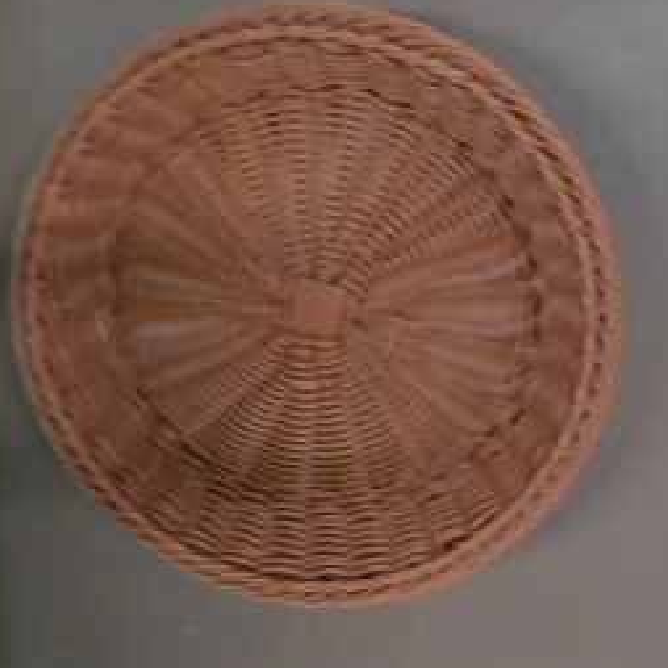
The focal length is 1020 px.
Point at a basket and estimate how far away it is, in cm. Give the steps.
Location: (316, 264)
Edge pixels: (100, 86), (537, 523)
Size in pixels = sqrt((537 - 100)**2 + (523 - 86)**2) = 618 px
Real size ~ 29.1 cm
Distance from the camera = focal length * real size / size in pixels = 1020 * 29.1 / 618 = 48.0 cm
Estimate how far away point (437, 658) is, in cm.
59.1
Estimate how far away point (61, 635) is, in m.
0.613
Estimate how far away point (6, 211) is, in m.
0.542
